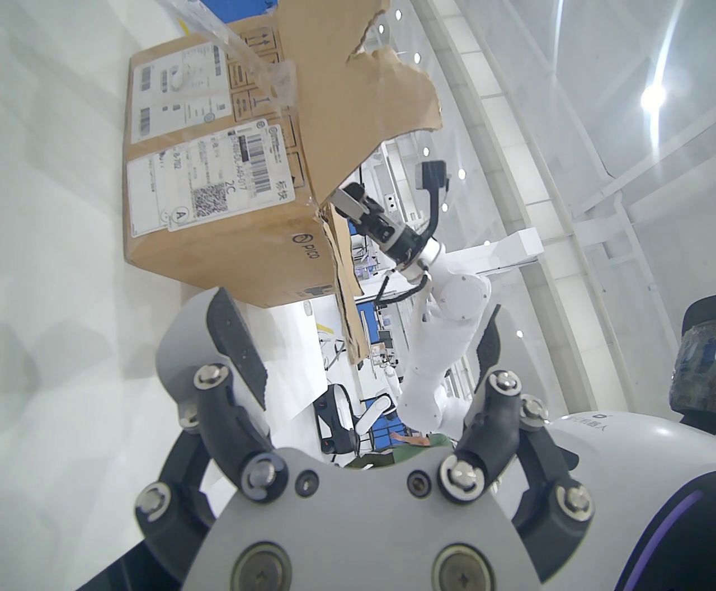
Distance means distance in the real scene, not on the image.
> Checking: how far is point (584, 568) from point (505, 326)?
~32.2 cm
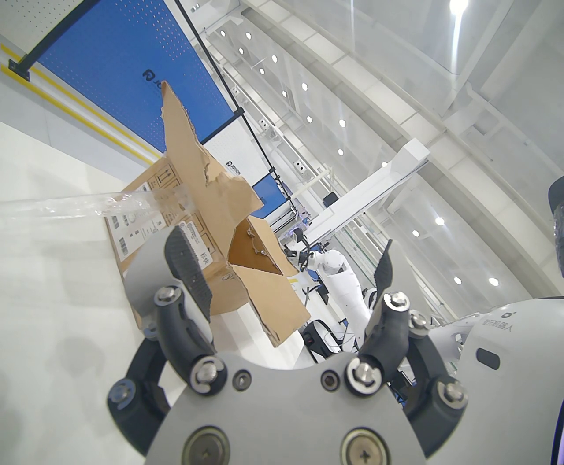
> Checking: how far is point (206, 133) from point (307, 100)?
~541.8 cm
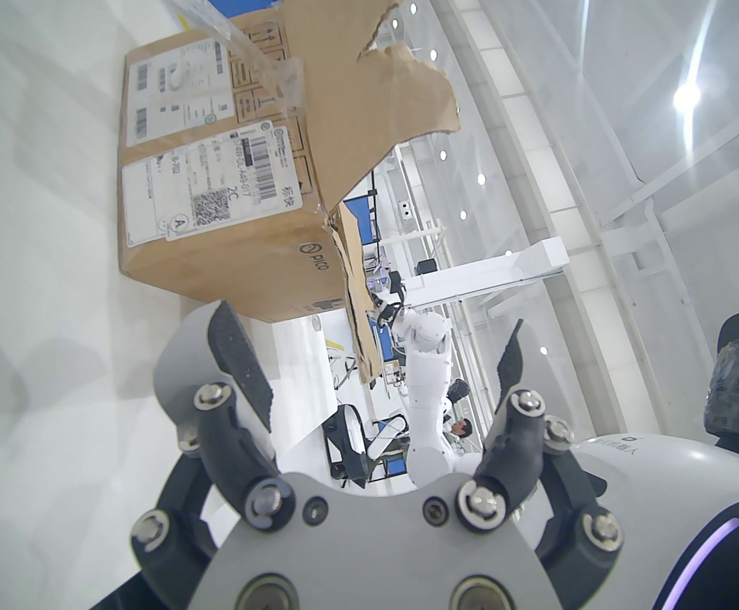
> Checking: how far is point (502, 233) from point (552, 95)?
~247.6 cm
